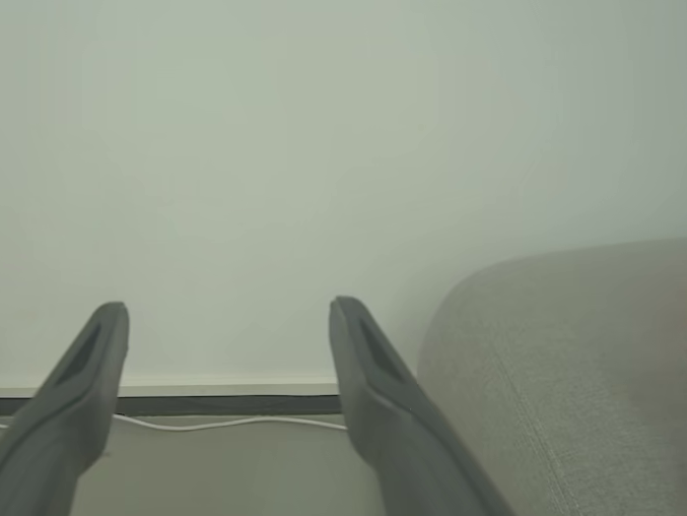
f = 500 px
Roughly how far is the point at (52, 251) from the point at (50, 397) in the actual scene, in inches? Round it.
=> Around 27 in.
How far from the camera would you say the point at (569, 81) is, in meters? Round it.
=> Around 0.58 m.
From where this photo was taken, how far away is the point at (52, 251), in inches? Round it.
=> Around 25 in.
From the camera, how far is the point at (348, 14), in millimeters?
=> Around 530 mm.
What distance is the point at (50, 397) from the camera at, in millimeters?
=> Around 72 mm.
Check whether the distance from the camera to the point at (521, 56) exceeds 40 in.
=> No.
